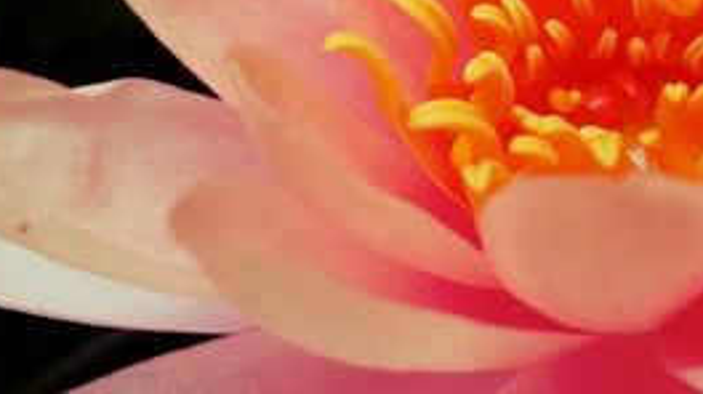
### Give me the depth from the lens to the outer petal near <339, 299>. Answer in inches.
7.5

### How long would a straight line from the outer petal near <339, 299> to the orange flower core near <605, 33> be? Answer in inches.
2.5

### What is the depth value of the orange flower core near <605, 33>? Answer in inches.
9.7

